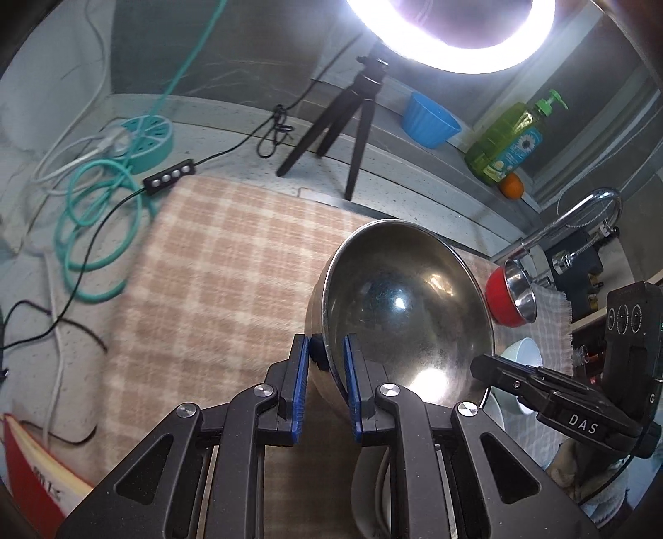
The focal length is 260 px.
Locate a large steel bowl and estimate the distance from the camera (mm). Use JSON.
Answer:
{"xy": [398, 307], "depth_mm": 182}

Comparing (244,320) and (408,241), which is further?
(244,320)

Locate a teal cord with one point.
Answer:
[130,238]

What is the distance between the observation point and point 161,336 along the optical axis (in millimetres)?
173

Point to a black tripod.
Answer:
(336, 125)

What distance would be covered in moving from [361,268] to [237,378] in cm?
13.2

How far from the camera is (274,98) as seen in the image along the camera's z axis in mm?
316

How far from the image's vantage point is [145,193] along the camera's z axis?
232 mm

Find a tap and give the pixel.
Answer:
[567, 215]

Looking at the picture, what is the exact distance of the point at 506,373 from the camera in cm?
12.9

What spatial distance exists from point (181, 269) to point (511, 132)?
57.1 cm

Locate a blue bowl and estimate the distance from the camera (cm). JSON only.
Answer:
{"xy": [431, 120], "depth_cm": 34.1}

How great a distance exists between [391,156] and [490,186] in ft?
0.854

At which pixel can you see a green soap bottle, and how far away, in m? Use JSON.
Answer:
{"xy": [510, 141], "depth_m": 0.346}

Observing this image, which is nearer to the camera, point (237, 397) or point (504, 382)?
point (237, 397)

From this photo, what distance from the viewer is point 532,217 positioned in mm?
560

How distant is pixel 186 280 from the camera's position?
0.201m

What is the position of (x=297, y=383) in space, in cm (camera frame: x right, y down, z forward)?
(-1.0, 3.8, 8.4)

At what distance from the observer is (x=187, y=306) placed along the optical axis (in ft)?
0.631

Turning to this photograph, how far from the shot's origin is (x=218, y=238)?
231 millimetres

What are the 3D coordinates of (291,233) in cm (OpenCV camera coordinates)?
(-3.8, -4.5, 26.7)

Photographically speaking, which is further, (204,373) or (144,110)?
(144,110)

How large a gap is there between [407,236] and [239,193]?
191 mm
